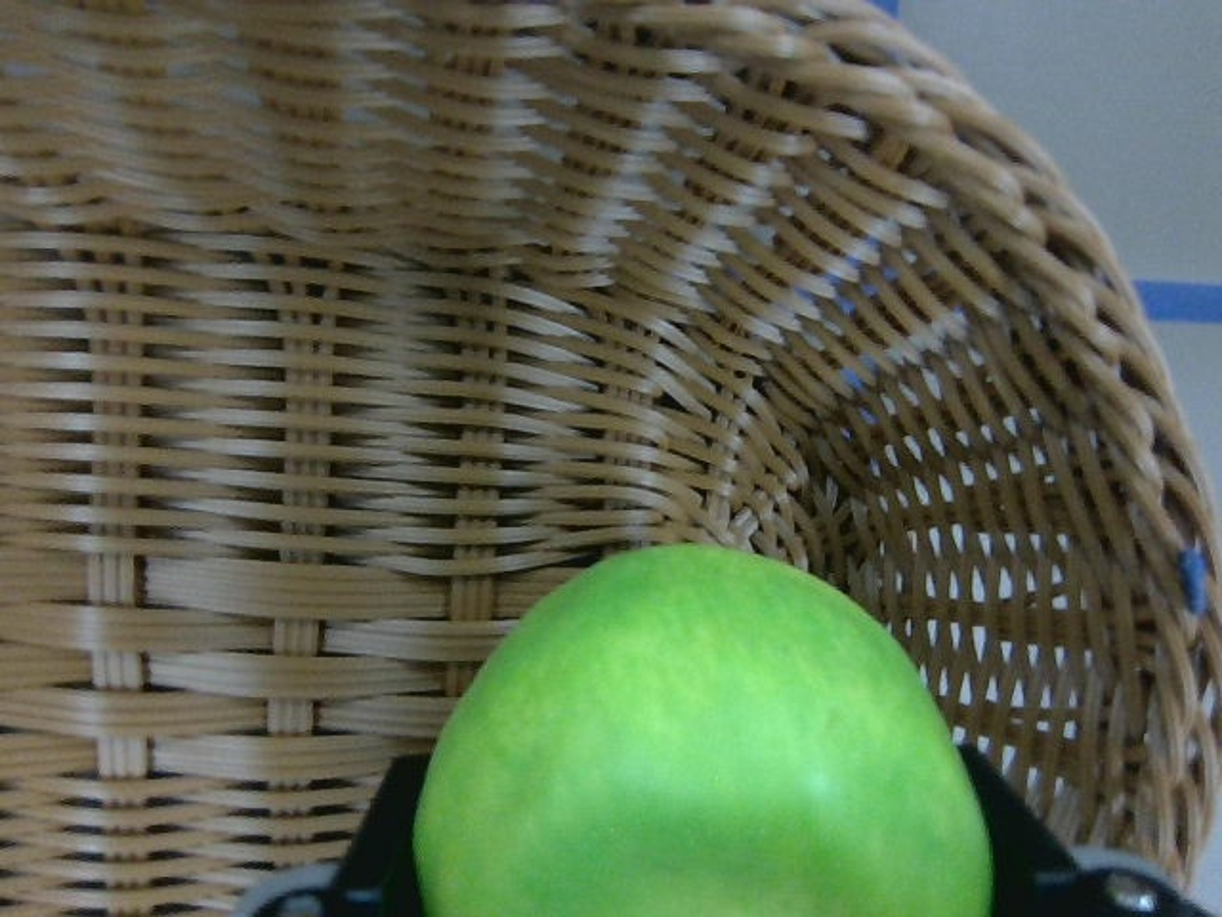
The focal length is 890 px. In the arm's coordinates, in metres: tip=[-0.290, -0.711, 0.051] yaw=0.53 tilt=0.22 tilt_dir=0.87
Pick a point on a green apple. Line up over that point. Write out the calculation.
Green apple: at (697, 746)
Going straight down, the gripper lands at: (636, 717)
Gap right in the image ≈ -0.010 m (measured parallel to the ground, though from here the point appears right of the landing spot)
Gap up in the image ≈ 0.022 m (measured parallel to the ground, though from here the point appears below the landing spot)
Image right, in the arm's axes = (cos(yaw), sin(yaw)) = (cos(0.53), sin(0.53)) = (0.863, 0.506)
Image up, in the arm's axes = (-sin(yaw), cos(yaw)) = (-0.506, 0.863)
Move = gap right × image right + gap up × image up = -0.010 × (0.863, 0.506) + 0.022 × (-0.506, 0.863) = (-0.020, 0.014) m
Goal = tip + move = (-0.290, -0.711) + (-0.020, 0.014) = (-0.310, -0.697) m
Length of the move = √((-0.020)² + 0.014²) = 0.024 m
Lined up before moving (within 0.02 m)? 0.024 ≥ 0.02, so no
